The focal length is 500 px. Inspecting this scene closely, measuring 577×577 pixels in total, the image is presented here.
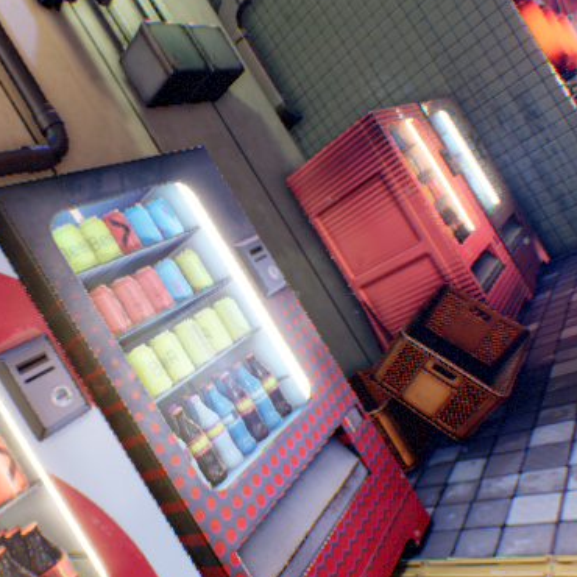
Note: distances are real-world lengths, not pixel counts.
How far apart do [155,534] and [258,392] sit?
2.85 feet

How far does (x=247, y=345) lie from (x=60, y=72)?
2.29 meters

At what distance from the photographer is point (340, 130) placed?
21.8 feet

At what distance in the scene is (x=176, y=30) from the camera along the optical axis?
12.1 ft

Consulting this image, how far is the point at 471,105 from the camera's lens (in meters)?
5.90

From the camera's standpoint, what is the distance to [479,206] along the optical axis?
197 inches

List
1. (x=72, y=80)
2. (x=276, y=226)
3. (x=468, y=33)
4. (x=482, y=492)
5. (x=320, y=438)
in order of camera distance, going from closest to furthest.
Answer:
1. (x=320, y=438)
2. (x=482, y=492)
3. (x=72, y=80)
4. (x=276, y=226)
5. (x=468, y=33)

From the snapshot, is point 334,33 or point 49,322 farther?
point 334,33

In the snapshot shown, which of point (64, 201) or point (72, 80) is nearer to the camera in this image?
point (64, 201)

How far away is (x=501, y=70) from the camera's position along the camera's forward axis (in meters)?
5.68

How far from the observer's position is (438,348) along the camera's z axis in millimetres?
3745

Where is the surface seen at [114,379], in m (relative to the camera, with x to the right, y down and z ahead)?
(-0.56, 0.29, 1.50)

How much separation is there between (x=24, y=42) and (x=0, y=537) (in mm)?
2988

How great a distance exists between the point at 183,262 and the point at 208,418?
70cm

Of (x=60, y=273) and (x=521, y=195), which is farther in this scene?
(x=521, y=195)

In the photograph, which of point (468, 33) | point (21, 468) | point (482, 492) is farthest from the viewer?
point (468, 33)

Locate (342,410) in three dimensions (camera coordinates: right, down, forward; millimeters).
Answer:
(224, 556, 2277)

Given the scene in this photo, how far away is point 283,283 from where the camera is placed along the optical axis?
233 cm

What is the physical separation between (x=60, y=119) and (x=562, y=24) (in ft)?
26.9

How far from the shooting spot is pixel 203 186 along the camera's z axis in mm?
2233

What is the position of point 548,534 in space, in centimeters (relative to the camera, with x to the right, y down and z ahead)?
(98, 96, 206)

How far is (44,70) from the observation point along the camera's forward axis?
309cm

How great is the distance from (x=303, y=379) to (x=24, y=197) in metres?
1.36
